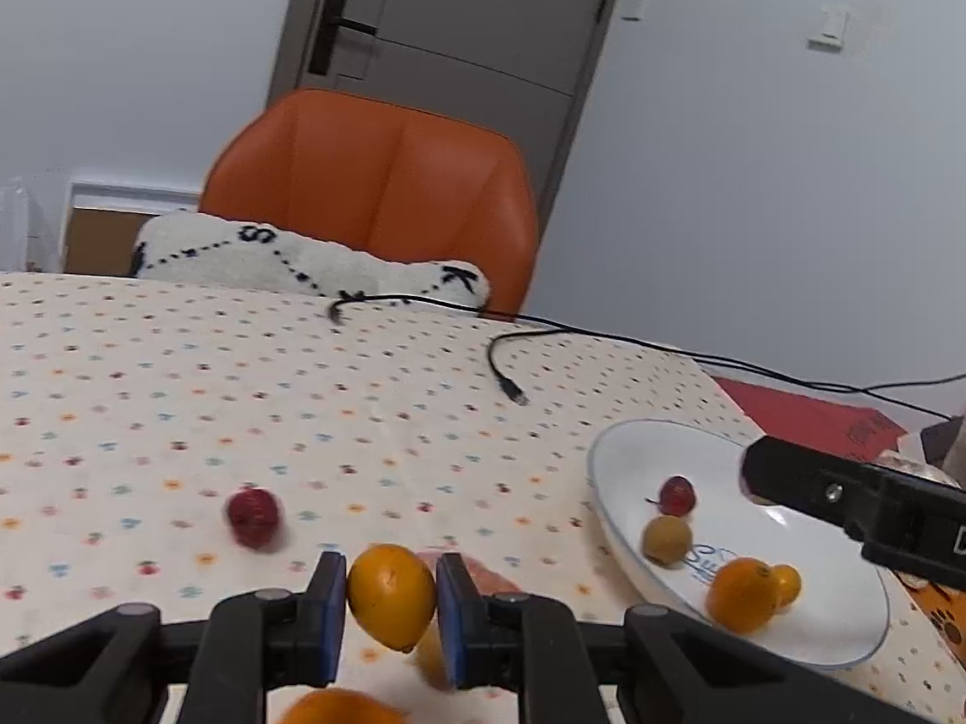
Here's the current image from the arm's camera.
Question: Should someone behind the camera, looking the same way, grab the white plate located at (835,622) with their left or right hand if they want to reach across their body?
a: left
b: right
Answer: a: left

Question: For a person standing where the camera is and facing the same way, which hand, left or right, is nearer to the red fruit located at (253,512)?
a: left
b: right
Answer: a: left

